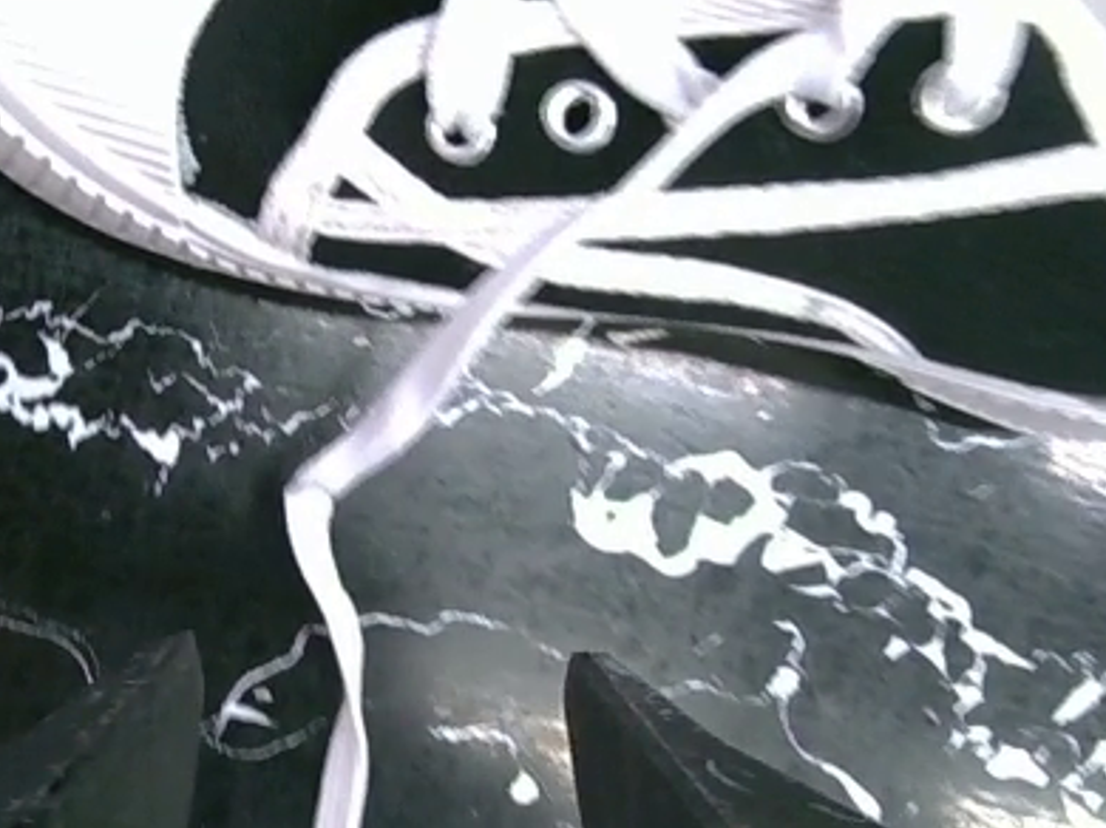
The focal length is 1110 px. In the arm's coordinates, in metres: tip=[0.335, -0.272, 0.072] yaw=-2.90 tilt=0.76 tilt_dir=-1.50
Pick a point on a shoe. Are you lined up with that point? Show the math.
Shoe: at (214, 52)
Spot straight below the gripper: (344, 598)
Gap right in the picture ≈ -0.022 m
Gap up in the picture ≈ 0.085 m
Picture right, in the arm's axes = (cos(yaw), sin(yaw)) = (cos(-2.90), sin(-2.90)) = (-0.971, -0.239)
Picture up, in the arm's axes = (-sin(yaw), cos(yaw)) = (0.239, -0.971)
Move = gap right · picture right + gap up · picture up = -0.022 · (-0.971, -0.239) + 0.085 · (0.239, -0.971) = (0.042, -0.077) m
Goal = tip + move = (0.335, -0.272) + (0.042, -0.077) = (0.377, -0.349) m
Distance to move = √(0.042² + (-0.077)²) = 0.088 m
Lined up (within 0.02 m)? 0.088 ≥ 0.02, so no
